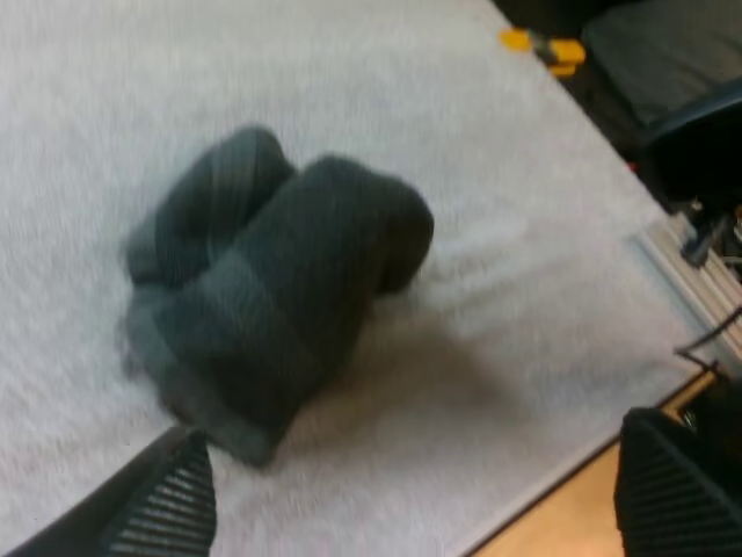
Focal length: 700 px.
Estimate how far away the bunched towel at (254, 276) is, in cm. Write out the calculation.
Real size ≈ 15.9 cm
Edges: (160, 398), (348, 158)
Size in pixels = √((348 − 160)² + (398 − 158)²) = 305 px
Distance from the camera = focal length × real size / size in pixels = 700 × 15.9 / 305 = 36.5 cm
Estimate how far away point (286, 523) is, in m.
0.363
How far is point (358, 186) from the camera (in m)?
0.363
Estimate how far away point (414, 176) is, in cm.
55.7
